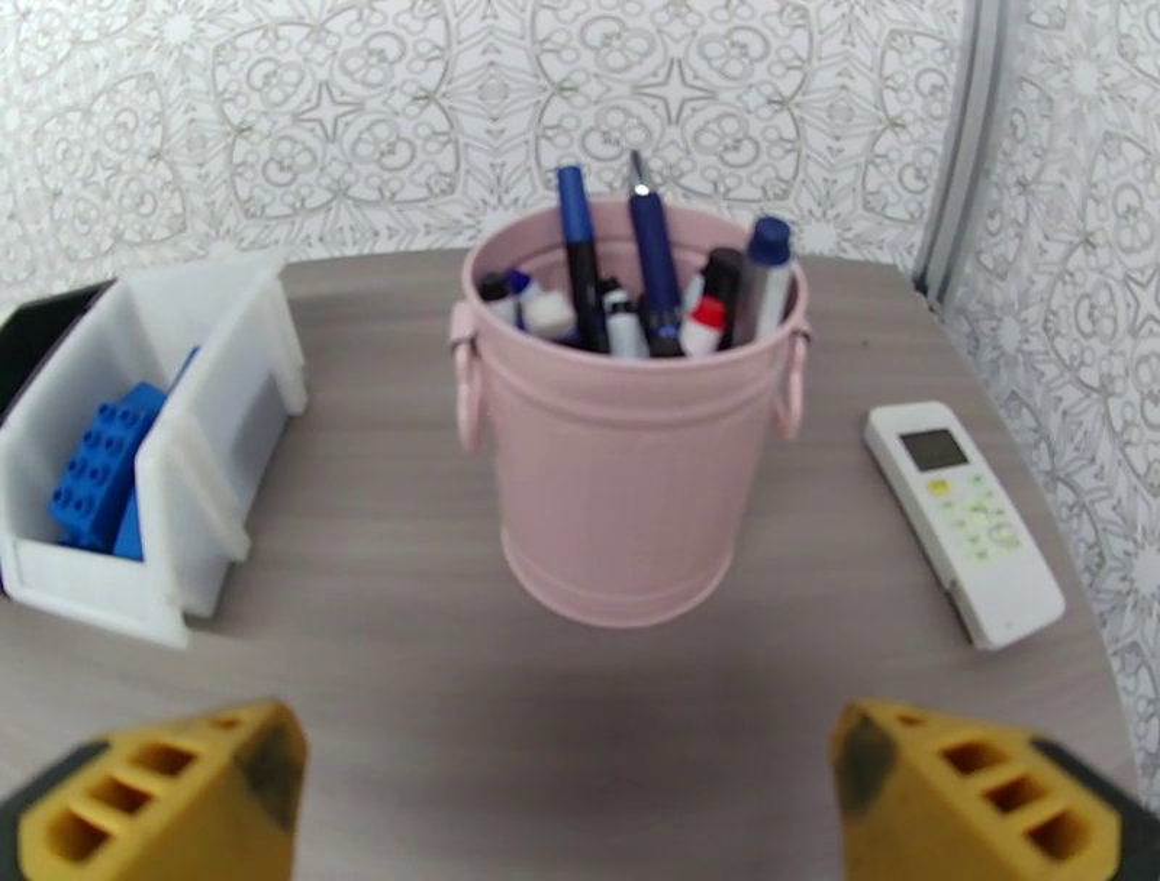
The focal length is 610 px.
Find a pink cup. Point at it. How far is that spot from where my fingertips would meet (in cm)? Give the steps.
Where the fingertips would meet: at (588, 745), depth ≈ 9.0 cm
Pink cup: at (625, 460), depth ≈ 15.0 cm
Ahead = object depth - fingertip depth = 15.0 - 9.0 = 6.0 cm
Right of the fingertips ≈ 1.0 cm
Down from the fingertips ≈ -4.5 cm
Straight-line distance = sqrt(ahead^2 + right^2 + down^2) = sqrt(6.0^2 + 1.0^2 + (-4.5)^2) = 7.6 cm
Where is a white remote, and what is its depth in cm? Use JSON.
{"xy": [980, 548], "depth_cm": 20.2}
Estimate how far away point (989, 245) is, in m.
0.357
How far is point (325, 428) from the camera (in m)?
0.280
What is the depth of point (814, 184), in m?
0.392
